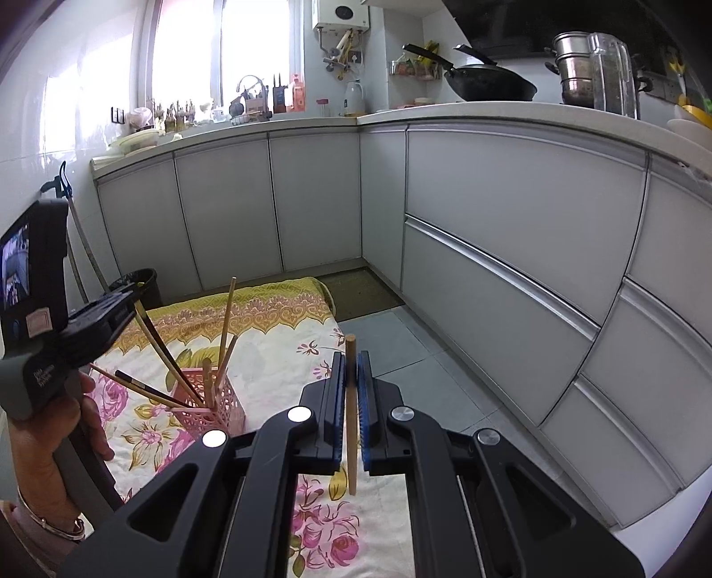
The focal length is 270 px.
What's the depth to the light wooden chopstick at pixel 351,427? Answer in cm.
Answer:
12.8 centimetres
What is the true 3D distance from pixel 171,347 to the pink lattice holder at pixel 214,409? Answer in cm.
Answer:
31.7 centimetres
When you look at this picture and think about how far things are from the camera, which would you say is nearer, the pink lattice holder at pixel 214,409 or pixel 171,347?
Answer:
The pink lattice holder at pixel 214,409
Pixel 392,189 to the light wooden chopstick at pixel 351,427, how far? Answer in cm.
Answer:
96.6 centimetres
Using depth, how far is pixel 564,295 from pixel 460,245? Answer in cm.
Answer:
33.6 centimetres
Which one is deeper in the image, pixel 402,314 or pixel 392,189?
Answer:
Pixel 402,314
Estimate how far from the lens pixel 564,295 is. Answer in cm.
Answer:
42.1 centimetres
